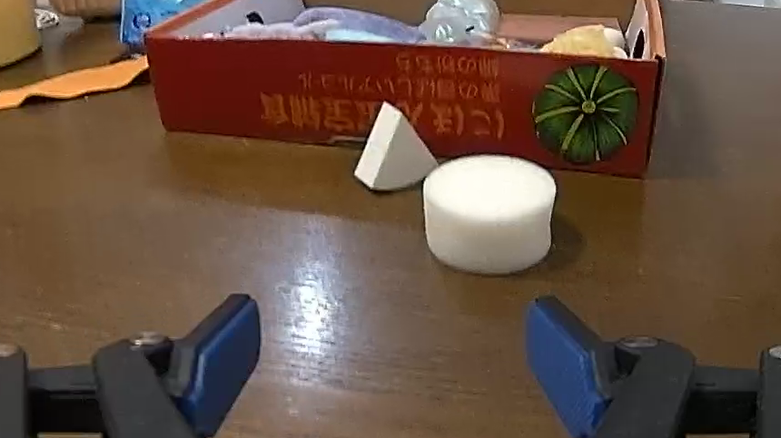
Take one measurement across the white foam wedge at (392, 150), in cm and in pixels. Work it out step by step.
Real size: about 4.1 cm
Edges: (360, 183), (414, 129)
Apparent size = sqrt((414 - 360)^2 + (183 - 129)^2) = 76 px
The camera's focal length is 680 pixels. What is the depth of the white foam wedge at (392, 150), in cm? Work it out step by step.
Depth = focal length * real size / apparent size = 680 * 4.1 / 76 = 36.7 cm
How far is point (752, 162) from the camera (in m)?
0.373
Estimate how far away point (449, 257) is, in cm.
29.9
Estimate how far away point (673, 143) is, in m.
0.404
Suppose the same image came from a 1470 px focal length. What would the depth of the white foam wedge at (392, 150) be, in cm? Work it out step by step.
Depth = focal length * real size / apparent size = 1470 * 4.1 / 76 = 79.3 cm
